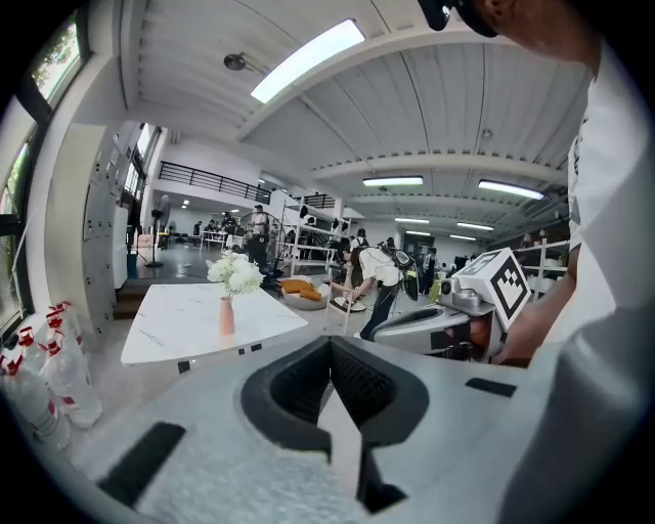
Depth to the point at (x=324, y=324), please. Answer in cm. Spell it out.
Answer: Two hundred four centimetres.
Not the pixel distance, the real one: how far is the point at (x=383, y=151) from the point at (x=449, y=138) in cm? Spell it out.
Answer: One hundred thirteen centimetres.
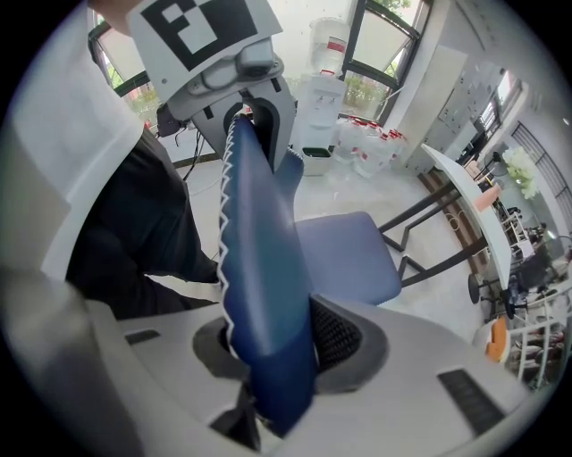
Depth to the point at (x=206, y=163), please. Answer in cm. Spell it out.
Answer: One hundred twenty-six centimetres.
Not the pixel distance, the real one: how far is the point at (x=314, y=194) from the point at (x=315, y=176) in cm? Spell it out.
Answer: Twenty-five centimetres.
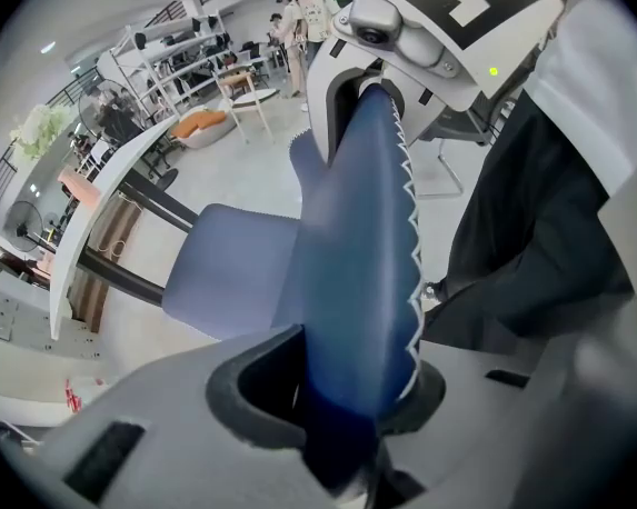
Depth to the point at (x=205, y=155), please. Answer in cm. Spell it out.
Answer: One hundred fifty-seven centimetres.
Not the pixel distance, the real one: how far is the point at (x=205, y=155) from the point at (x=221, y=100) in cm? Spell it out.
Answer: One hundred ten centimetres.
